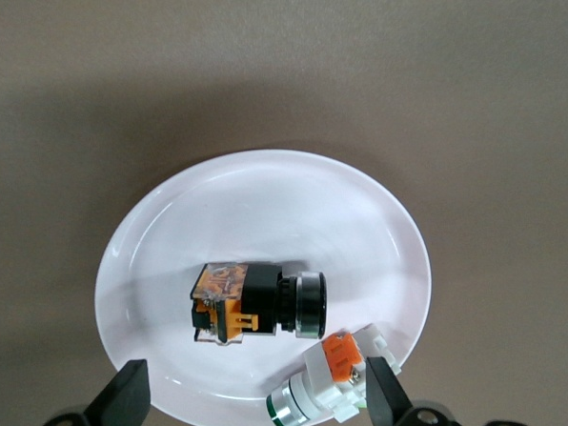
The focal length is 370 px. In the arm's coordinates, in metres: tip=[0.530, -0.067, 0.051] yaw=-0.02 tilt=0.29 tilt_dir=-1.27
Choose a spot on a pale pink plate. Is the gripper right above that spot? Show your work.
Pale pink plate: pixel (260, 200)
Spot straight below the gripper: (254, 331)
Offset right in the picture ≈ 0.007 m
Offset up in the picture ≈ 0.057 m
Picture right, in the arm's axes = (cos(yaw), sin(yaw)) = (cos(-0.02), sin(-0.02)) = (1.000, -0.020)
Picture up, in the arm's axes = (-sin(yaw), cos(yaw)) = (0.020, 1.000)
Move = offset right × picture right + offset up × picture up = 0.007 × (1.000, -0.020) + 0.057 × (0.020, 1.000) = (0.008, 0.057) m
Goal = tip + move = (0.530, -0.067) + (0.008, 0.057) = (0.538, -0.010) m
Distance to move = √(0.008² + 0.057²) = 0.058 m
Lined up (within 0.02 m)? 0.058 ≥ 0.02, so no
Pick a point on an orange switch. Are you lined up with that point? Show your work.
Orange switch: pixel (259, 303)
Spot straight below the gripper: (254, 331)
Offset right in the picture ≈ 0.004 m
Offset up in the picture ≈ 0.015 m
Picture right, in the arm's axes = (cos(yaw), sin(yaw)) = (cos(-0.02), sin(-0.02)) = (1.000, -0.020)
Picture up, in the arm's axes = (-sin(yaw), cos(yaw)) = (0.020, 1.000)
Move = offset right × picture right + offset up × picture up = 0.004 × (1.000, -0.020) + 0.015 × (0.020, 1.000) = (0.004, 0.015) m
Goal = tip + move = (0.530, -0.067) + (0.004, 0.015) = (0.534, -0.052) m
Distance to move = √(0.004² + 0.015²) = 0.016 m
Lined up (within 0.02 m)? 0.016 < 0.02, so yes
